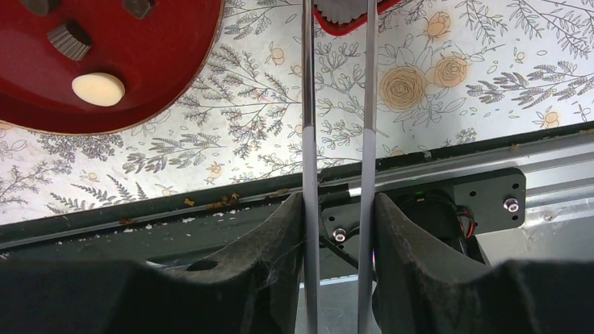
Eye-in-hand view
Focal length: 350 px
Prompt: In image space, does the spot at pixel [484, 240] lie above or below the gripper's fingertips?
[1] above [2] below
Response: 2

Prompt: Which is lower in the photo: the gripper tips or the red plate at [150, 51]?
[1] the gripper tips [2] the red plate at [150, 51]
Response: 1

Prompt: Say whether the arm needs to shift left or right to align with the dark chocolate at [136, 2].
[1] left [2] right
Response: 1

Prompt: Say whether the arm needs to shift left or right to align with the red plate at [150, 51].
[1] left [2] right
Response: 1

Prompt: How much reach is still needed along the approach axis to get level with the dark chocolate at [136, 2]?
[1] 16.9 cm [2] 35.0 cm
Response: 1

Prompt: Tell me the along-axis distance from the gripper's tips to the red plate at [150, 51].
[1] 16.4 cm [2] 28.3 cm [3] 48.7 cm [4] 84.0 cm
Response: 1

